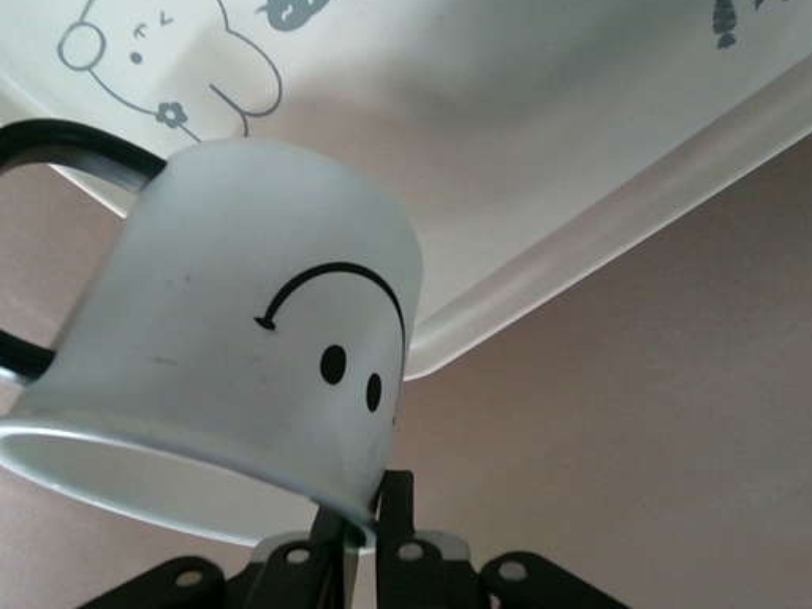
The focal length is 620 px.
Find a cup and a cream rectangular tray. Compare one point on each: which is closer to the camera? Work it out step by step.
Cup: pixel (212, 397), depth: about 11.0 cm
Cream rectangular tray: pixel (551, 65), depth: about 19.8 cm
Depths: 11.0 < 19.8
Answer: cup
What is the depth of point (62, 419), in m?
0.104
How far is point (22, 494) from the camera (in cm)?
35.4
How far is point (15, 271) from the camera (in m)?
0.257
